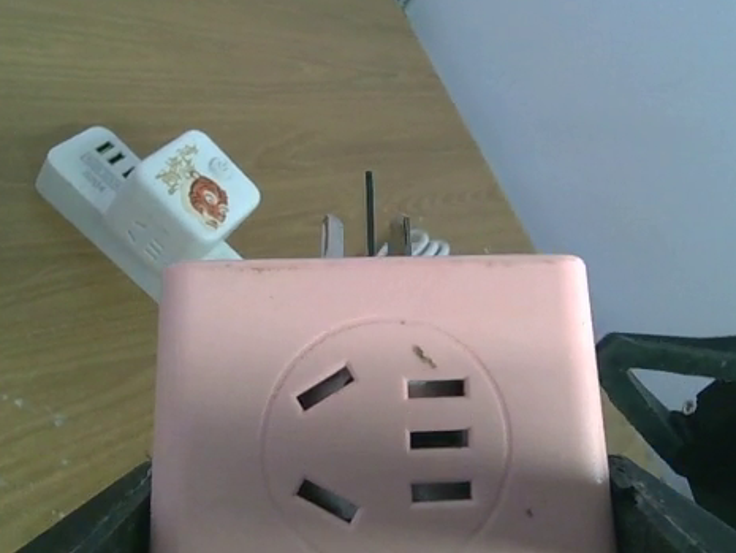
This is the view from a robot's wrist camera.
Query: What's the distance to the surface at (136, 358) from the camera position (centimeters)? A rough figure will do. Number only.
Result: 37
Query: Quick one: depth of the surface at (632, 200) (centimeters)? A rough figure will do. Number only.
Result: 66
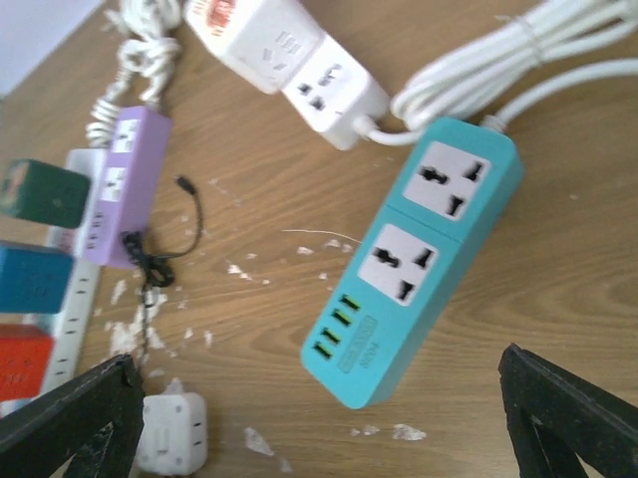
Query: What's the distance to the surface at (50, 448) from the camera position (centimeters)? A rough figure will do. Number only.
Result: 6
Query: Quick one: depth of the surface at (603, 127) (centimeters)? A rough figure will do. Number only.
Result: 19
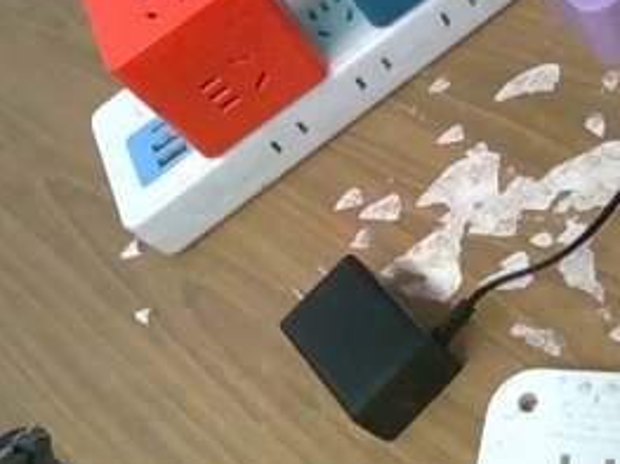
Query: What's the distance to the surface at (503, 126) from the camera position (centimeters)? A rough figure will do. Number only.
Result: 33
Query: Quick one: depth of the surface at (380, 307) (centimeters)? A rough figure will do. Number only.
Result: 29
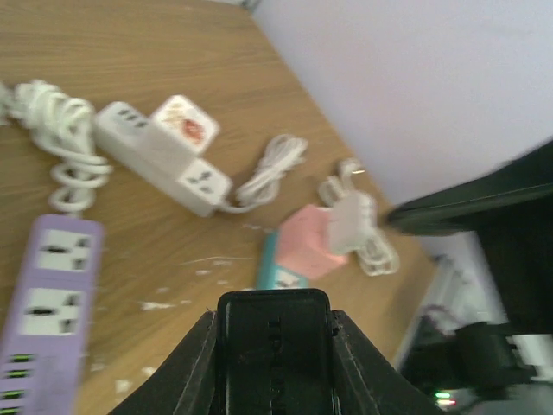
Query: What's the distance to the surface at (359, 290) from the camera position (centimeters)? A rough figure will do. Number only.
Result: 52
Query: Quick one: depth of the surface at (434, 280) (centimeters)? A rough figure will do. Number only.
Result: 66
